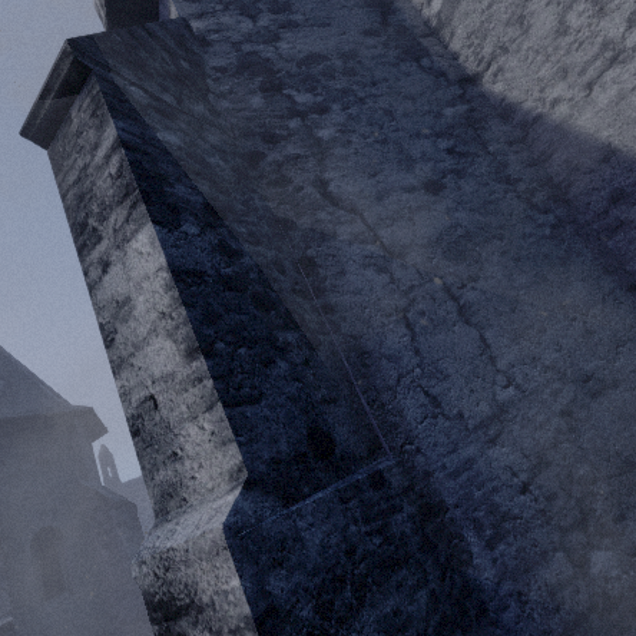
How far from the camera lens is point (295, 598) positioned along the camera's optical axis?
1.58 m

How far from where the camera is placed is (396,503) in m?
2.37

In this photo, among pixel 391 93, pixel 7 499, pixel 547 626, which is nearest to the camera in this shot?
pixel 547 626

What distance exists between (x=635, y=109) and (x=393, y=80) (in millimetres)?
1808

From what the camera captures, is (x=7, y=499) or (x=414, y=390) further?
(x=7, y=499)

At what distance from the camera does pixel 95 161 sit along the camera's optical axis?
2346mm

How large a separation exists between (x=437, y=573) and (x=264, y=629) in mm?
1205

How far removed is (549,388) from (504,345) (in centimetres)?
37

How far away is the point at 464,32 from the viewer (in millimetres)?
4362

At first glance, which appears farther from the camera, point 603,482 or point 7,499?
point 7,499

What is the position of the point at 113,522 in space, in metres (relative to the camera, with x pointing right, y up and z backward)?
(-6.17, -6.13, -13.12)

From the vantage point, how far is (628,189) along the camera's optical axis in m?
3.60

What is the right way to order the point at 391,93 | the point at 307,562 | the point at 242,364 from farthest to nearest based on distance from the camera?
the point at 391,93
the point at 242,364
the point at 307,562

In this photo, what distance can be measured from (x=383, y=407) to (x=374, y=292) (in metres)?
0.78

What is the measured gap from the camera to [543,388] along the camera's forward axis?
10.2 ft

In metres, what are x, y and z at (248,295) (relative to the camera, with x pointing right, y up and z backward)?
(-0.37, 0.12, -2.36)

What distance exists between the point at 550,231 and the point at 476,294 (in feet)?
3.15

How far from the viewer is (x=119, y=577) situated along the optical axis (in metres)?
12.7

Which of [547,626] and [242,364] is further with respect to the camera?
[547,626]

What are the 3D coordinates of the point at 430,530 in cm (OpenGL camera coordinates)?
(57, -111, -249)

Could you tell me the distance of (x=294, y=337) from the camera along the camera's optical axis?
2.52 meters

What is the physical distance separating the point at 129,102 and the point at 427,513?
9.25 ft

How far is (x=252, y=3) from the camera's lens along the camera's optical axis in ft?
13.7
